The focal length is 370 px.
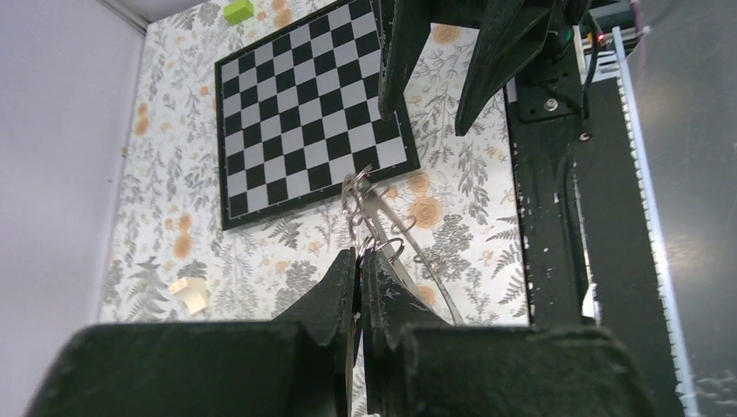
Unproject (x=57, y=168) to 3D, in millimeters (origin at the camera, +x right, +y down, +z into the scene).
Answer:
(-552, -77, 652)

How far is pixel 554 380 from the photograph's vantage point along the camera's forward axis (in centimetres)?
3.0

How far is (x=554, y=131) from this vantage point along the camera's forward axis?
435mm

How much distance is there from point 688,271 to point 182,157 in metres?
0.738

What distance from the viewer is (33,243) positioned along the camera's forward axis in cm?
60.7

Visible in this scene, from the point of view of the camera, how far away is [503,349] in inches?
1.25

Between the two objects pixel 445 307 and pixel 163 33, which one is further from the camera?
pixel 163 33

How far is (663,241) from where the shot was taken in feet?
1.215

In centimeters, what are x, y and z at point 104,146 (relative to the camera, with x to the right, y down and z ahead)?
(-52.6, -13.1, 73.2)

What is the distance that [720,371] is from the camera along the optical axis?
333 mm

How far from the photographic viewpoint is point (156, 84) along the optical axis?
2.473 feet

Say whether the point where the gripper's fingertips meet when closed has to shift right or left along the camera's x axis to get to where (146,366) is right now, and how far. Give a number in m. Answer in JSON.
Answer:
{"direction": "left", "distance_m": 0.016}

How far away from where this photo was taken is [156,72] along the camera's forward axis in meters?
0.765

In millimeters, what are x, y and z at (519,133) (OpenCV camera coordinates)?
(180, -96, 451)

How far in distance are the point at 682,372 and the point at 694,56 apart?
327 mm

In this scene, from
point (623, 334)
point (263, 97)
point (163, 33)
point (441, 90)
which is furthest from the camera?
point (163, 33)

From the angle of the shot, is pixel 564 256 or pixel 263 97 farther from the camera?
pixel 263 97

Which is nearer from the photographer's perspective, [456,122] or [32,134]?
[456,122]

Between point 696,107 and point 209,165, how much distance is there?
0.671 meters

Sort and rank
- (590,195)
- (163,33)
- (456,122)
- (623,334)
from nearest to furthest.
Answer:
(456,122), (623,334), (590,195), (163,33)

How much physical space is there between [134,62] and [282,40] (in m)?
0.422

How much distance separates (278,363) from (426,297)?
0.433 metres

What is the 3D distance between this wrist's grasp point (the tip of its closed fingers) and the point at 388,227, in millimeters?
337

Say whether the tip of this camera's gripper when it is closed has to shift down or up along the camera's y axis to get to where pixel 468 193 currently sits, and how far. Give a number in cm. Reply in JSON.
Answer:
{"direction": "up", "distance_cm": 4.2}

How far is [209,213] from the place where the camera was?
2.022ft

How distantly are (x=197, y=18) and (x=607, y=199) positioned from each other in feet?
2.615

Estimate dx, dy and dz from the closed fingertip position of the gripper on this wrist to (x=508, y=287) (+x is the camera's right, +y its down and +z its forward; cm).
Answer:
(15.7, 6.5, 26.8)
